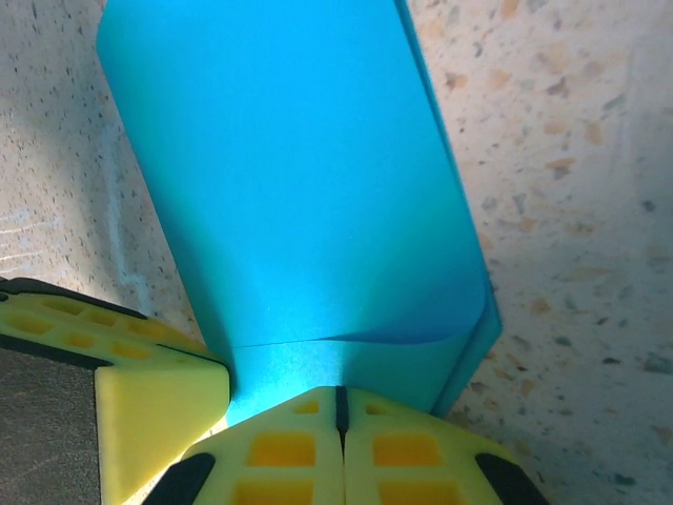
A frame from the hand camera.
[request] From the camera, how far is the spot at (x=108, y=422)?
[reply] 92 mm
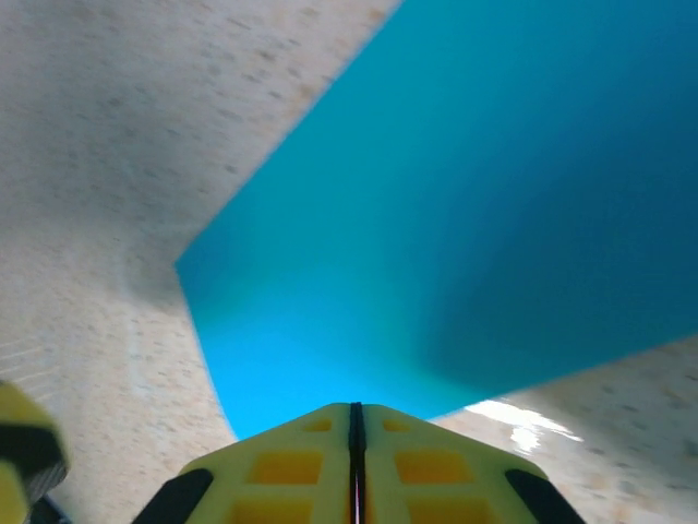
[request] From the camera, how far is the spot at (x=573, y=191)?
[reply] 87 mm
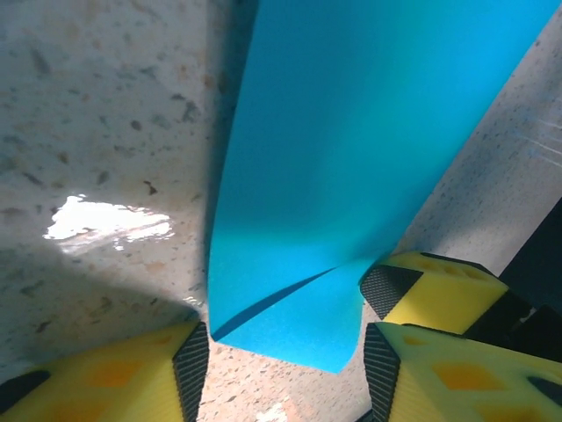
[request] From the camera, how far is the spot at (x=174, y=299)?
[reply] 81 mm
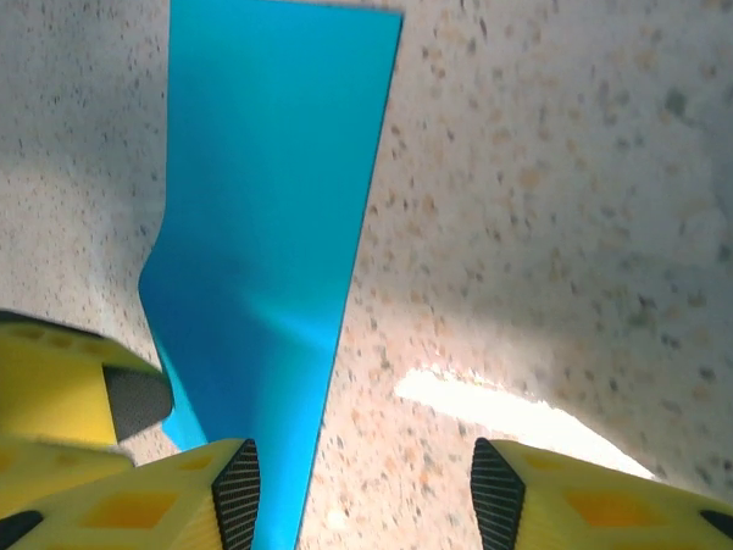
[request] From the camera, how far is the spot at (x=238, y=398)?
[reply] 181 mm
